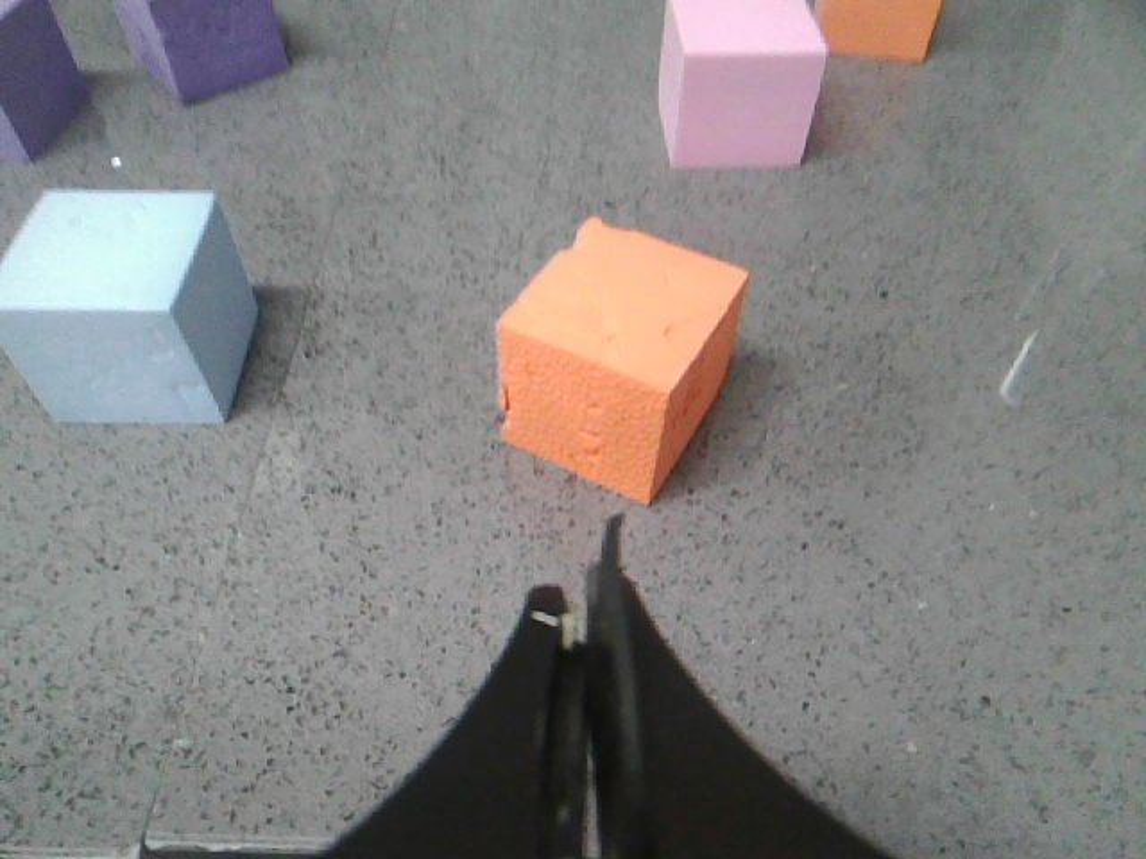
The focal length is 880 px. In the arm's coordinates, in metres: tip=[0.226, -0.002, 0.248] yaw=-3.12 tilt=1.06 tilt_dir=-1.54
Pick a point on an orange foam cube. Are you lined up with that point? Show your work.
Orange foam cube: at (618, 374)
Going straight down, the gripper lands: below the picture
Gap right in the picture ≈ 0.009 m
Gap up in the picture ≈ 0.123 m
Picture right, in the arm's axes = (cos(yaw), sin(yaw)) = (cos(-3.12), sin(-3.12)) = (-1.000, -0.022)
Picture up, in the arm's axes = (-sin(yaw), cos(yaw)) = (0.022, -1.000)
Move = gap right * picture right + gap up * picture up = 0.009 * (-1.000, -0.022) + 0.123 * (0.022, -1.000) = (-0.006, -0.123) m
New position = tip + move = (0.226, -0.002) + (-0.006, -0.123) = (0.220, -0.125) m
Length of the move = sqrt((-0.006)^2 + (-0.123)^2) = 0.123 m
Lined up (within 0.02 m)? 0.123 >= 0.02, so no
